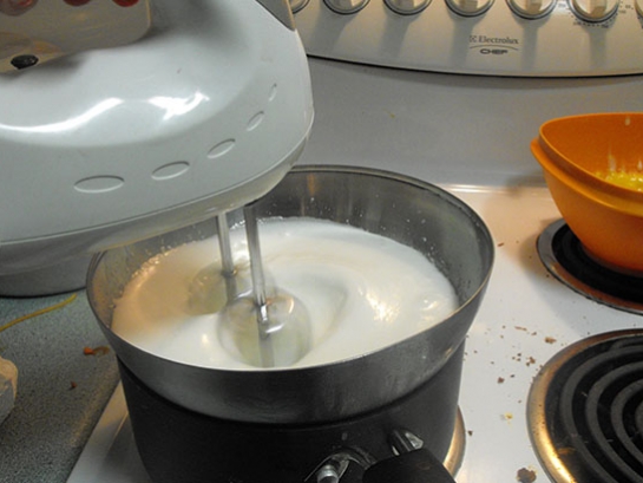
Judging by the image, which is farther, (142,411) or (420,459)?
(142,411)

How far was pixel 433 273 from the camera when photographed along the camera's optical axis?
0.44 m

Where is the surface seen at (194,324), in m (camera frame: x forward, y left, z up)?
(0.39, 0.08, -0.05)

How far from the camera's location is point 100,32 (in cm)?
50

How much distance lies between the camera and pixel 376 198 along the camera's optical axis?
47cm

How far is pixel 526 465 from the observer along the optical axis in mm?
357

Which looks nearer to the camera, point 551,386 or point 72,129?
point 72,129

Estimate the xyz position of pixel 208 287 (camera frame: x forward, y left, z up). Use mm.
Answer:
(434, 80, -33)

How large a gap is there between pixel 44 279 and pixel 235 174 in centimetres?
34

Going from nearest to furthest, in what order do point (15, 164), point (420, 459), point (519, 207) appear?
point (15, 164)
point (420, 459)
point (519, 207)

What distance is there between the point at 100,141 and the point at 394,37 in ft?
1.27

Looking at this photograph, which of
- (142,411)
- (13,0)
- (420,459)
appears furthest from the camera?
(13,0)

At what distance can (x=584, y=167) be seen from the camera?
0.59 meters

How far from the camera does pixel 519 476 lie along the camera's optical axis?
1.15 ft

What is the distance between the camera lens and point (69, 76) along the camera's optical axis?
0.23 meters

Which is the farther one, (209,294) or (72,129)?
(209,294)

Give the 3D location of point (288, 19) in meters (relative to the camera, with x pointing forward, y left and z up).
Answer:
(0.26, 0.01, 0.10)

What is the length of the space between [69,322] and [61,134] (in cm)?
32

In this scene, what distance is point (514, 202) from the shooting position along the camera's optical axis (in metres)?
0.62

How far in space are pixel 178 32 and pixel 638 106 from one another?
1.63 ft

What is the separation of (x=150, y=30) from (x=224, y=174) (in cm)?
8

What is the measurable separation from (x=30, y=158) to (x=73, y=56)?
50 mm

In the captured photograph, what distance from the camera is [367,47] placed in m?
0.56
